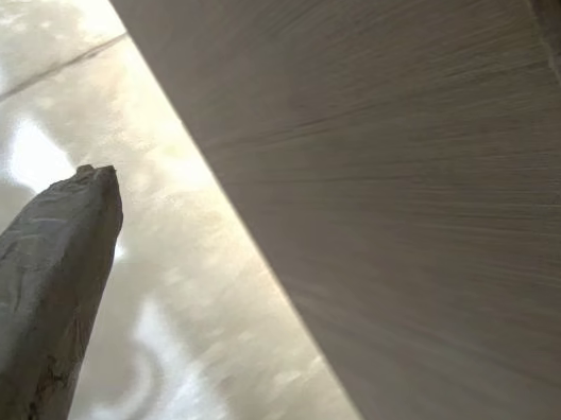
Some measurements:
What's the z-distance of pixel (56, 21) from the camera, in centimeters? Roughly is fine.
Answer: around 40 cm
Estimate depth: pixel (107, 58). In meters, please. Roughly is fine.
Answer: around 0.41 m
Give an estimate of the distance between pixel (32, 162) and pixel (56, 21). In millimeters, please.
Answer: around 80 mm
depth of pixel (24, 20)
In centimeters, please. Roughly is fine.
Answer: around 40 cm
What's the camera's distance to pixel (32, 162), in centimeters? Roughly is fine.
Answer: around 40 cm
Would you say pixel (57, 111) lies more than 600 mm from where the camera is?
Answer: no
